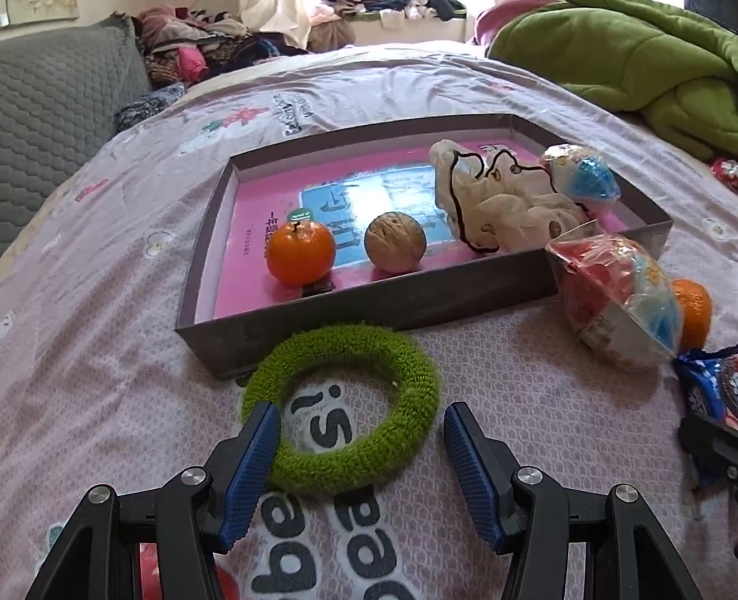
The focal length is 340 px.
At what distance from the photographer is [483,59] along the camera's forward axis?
0.650 m

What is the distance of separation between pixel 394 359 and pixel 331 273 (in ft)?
0.268

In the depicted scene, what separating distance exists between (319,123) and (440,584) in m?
0.465

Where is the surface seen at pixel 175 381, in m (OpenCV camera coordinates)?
(-0.099, 0.041, 0.152)

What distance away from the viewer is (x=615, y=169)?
0.914ft

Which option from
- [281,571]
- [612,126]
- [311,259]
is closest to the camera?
[281,571]

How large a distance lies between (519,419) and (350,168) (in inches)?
10.02

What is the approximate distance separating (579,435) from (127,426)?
0.207 m

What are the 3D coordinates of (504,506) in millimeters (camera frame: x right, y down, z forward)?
(32, 48, 65)

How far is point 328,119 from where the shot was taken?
416mm

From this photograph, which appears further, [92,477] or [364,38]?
[364,38]

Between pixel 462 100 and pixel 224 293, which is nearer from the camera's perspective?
pixel 224 293

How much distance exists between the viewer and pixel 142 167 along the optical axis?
0.403 meters

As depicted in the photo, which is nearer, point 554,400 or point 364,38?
point 554,400

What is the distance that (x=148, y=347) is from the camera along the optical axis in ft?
0.559

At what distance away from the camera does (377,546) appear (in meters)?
0.093

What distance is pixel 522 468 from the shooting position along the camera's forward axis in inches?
2.94

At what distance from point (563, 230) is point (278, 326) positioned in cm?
14.6

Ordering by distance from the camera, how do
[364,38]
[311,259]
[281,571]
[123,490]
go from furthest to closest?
[364,38], [311,259], [123,490], [281,571]

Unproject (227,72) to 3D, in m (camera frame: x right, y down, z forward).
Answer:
(-0.716, -1.183, 1.376)

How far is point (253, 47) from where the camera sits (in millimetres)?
1412

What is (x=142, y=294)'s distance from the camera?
20.2 cm

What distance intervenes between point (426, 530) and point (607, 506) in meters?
0.061
